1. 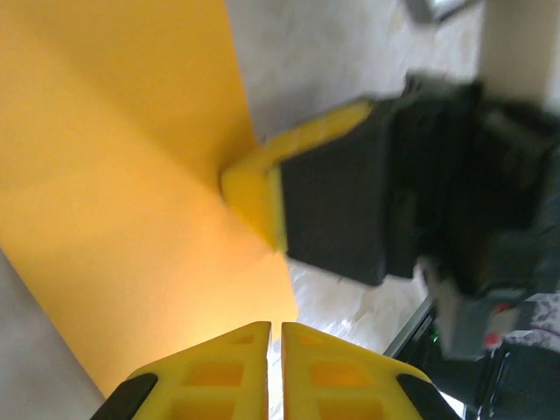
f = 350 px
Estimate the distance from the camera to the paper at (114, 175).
110mm

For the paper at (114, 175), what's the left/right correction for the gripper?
52mm to the left

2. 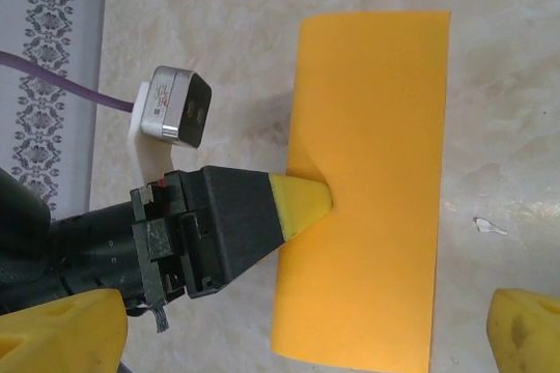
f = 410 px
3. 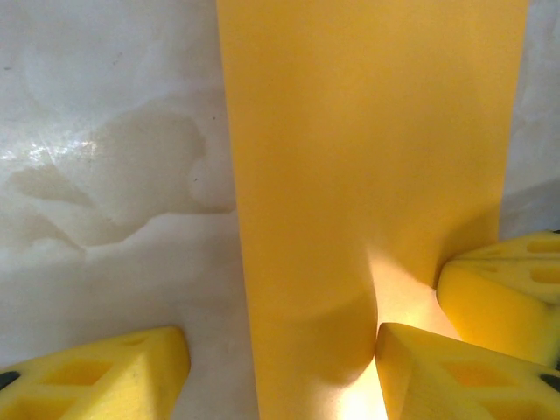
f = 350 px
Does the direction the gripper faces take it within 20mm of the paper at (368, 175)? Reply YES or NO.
NO

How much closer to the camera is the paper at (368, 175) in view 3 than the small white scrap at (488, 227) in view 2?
105mm

